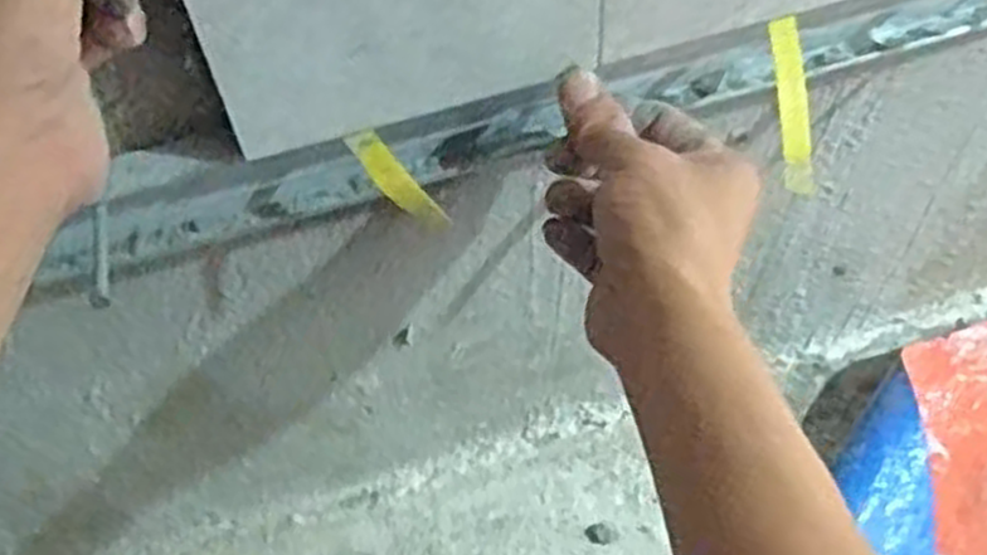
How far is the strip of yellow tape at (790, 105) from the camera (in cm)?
41.9
